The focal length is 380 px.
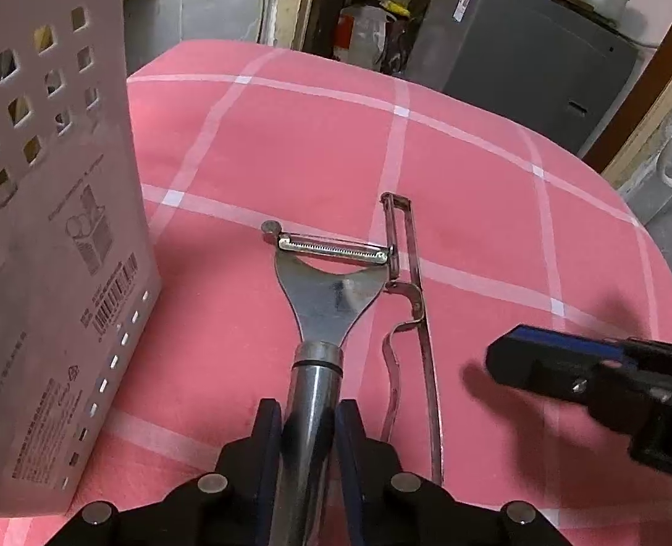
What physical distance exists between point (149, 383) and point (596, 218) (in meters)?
0.29

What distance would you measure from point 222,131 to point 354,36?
4.365 ft

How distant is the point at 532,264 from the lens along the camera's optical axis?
19.1 centimetres

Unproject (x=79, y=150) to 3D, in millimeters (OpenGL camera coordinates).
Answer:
(-54, 28, -65)

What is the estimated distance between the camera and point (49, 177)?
0.06 meters

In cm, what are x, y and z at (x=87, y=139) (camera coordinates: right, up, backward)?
(-5.3, 3.1, -6.7)

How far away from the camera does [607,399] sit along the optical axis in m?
0.08

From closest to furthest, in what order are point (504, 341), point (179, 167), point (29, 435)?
point (29, 435)
point (504, 341)
point (179, 167)

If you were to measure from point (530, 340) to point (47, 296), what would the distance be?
0.474 feet

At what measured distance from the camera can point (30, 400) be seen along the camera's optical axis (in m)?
0.07

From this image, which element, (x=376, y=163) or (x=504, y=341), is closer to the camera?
(x=504, y=341)

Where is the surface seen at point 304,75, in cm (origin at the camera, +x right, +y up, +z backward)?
(-1.9, 13.8, -23.8)

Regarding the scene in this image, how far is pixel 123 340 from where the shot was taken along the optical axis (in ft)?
0.39

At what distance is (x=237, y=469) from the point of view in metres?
0.08

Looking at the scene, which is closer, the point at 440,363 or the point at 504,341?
the point at 504,341

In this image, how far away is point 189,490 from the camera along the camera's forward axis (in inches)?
2.56

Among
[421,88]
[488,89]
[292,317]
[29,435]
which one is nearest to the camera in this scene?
[29,435]

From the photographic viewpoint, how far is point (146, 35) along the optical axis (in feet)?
1.75

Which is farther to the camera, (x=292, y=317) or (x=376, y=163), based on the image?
(x=376, y=163)

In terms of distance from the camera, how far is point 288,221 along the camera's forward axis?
0.18 metres

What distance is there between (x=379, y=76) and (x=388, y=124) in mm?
80

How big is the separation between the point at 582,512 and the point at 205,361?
0.18m

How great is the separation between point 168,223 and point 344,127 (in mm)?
113
